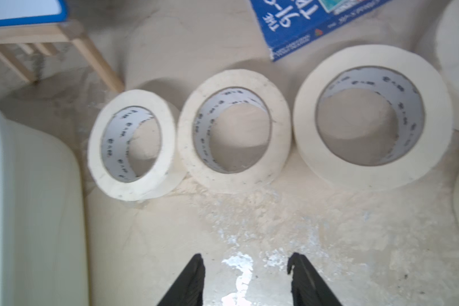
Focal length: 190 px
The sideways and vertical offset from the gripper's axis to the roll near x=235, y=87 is 1.4 cm left and 6.2 cm up.
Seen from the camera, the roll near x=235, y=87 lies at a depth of 19.0 cm.
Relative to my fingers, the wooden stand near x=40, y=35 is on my left.
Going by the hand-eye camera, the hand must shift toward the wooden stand up.
